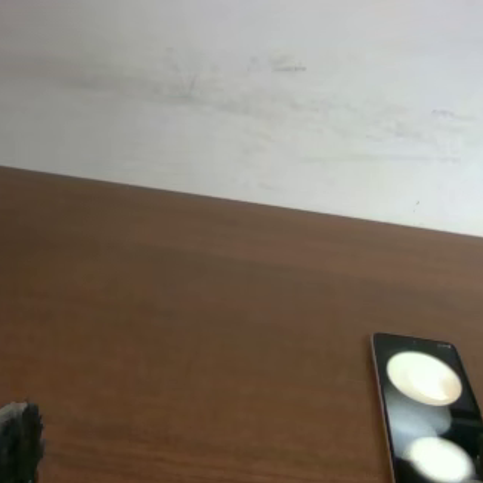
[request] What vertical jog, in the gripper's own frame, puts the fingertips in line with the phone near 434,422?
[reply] 16.7 centimeters down
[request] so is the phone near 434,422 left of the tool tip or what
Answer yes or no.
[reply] No
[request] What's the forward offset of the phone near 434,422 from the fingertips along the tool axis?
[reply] 17.7 centimeters
